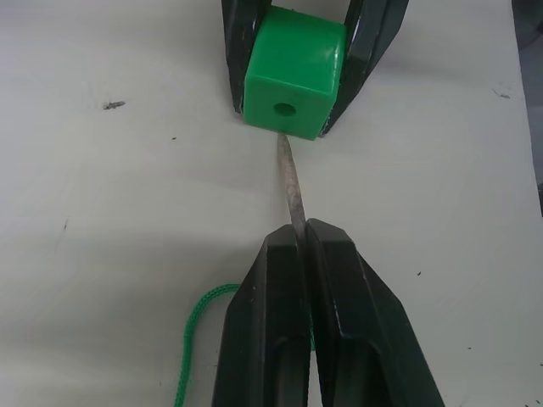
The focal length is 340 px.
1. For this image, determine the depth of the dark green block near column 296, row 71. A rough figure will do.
10 cm
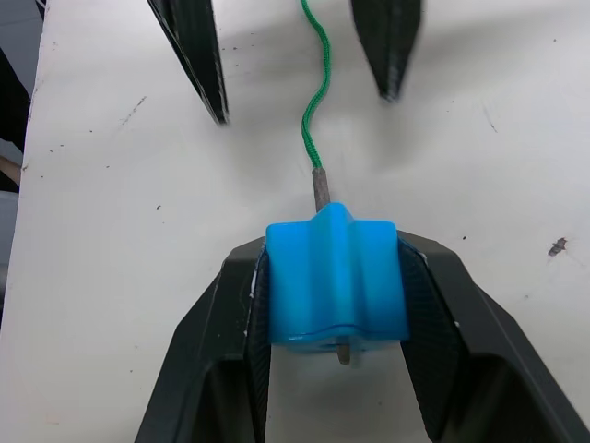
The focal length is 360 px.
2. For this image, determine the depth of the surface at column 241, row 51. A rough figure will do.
15 cm
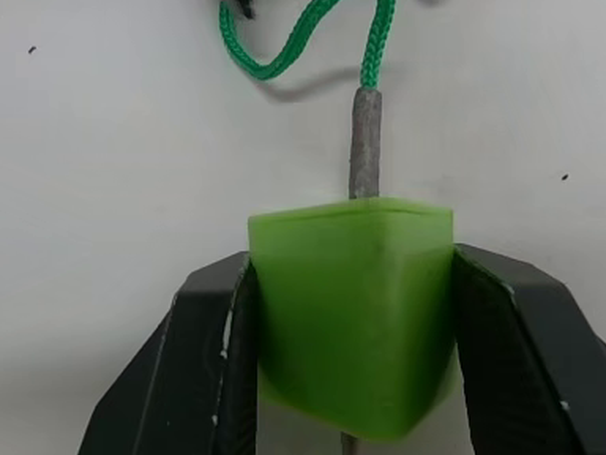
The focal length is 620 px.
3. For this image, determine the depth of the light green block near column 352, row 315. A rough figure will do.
8 cm
